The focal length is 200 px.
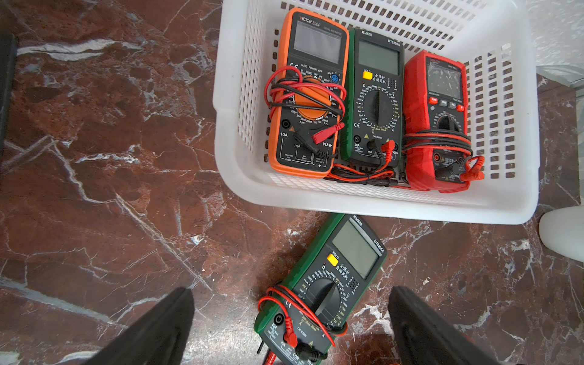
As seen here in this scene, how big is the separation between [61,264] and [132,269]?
6.0 centimetres

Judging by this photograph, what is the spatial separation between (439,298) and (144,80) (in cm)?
48.5

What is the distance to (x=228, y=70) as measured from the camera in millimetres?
148

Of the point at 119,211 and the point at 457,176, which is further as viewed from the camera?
the point at 457,176

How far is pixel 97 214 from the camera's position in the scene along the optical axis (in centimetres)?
20.7

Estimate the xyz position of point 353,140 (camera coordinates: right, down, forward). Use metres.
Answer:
(0.074, -0.048, 0.250)

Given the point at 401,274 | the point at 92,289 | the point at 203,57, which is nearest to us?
the point at 92,289

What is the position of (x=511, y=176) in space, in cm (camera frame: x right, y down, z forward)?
(26.5, -0.7, 25.0)

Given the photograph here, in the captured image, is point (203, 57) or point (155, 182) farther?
point (203, 57)

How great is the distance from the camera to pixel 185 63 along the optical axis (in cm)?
24.0

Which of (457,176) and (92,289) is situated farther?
(457,176)

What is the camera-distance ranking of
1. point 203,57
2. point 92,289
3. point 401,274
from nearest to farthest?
point 92,289
point 203,57
point 401,274

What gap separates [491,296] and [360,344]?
255 millimetres

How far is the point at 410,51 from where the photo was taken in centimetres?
31.3

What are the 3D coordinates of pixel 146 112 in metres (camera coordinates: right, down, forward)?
(-0.161, -0.073, 0.226)

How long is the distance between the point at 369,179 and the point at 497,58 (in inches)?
9.00

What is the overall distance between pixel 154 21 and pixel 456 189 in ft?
1.362

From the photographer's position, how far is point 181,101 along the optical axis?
0.775 ft

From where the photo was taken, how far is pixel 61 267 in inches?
7.71

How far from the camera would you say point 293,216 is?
26.4 cm

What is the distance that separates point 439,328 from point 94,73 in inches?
13.15

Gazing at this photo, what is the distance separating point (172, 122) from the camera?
0.232 m

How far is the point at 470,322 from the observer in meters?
0.330
